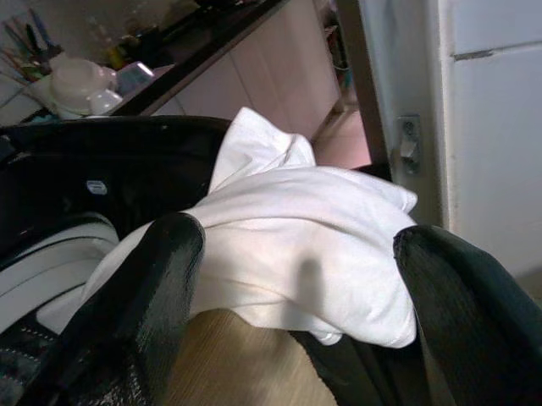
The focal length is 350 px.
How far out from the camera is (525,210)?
11.18 inches

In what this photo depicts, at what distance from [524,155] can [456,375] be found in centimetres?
24.6

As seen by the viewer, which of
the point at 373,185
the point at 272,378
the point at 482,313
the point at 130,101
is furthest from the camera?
the point at 130,101

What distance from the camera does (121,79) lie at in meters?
1.035

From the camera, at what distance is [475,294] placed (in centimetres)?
6.7

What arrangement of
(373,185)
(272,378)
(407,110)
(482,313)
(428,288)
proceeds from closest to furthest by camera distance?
(482,313)
(428,288)
(272,378)
(373,185)
(407,110)

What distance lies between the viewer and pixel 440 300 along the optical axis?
80mm

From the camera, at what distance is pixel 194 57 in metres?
0.993

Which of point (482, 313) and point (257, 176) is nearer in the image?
point (482, 313)

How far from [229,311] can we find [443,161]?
20.9 cm

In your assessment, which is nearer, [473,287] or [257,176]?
[473,287]

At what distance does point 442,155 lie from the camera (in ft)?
0.903

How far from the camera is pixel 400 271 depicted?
0.343ft

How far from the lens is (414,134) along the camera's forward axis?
308 millimetres

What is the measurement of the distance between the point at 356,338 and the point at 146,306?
0.521 ft

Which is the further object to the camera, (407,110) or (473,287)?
(407,110)

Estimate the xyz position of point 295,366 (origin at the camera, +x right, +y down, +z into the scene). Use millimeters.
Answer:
(12, 83, 176)

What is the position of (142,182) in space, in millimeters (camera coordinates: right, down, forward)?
(-134, -24, 355)

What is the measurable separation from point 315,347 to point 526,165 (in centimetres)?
21.3

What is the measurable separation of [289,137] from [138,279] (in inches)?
7.99

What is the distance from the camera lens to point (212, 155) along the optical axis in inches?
11.45

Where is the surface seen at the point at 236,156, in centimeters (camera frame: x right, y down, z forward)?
(-2.6, -3.5, 25.1)

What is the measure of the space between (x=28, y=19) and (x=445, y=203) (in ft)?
4.484
